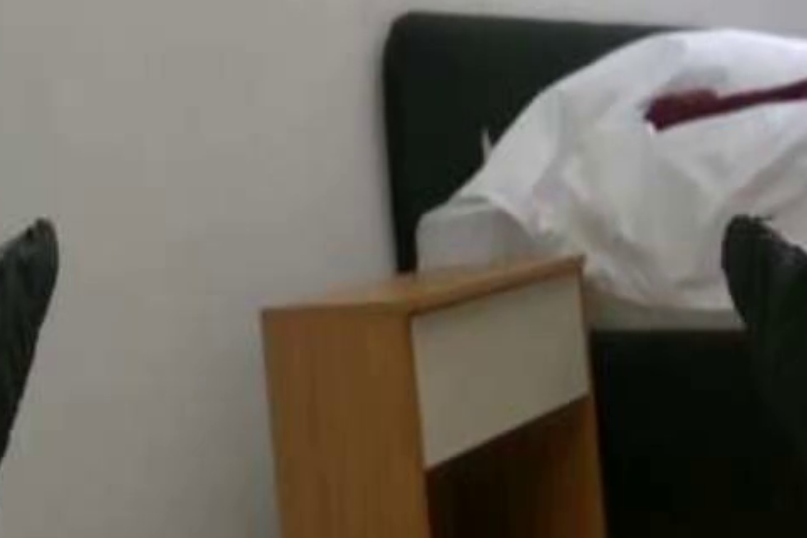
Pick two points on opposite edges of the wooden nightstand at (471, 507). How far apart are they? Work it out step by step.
Physical size ≈ 47.1 cm
Edges: (282, 525), (601, 496)
Size in the image = sqrt((601 - 282)^2 + (525 - 496)^2) = 320 px
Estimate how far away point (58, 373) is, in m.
1.23
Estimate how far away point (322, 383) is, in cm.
110.3
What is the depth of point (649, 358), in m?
1.22
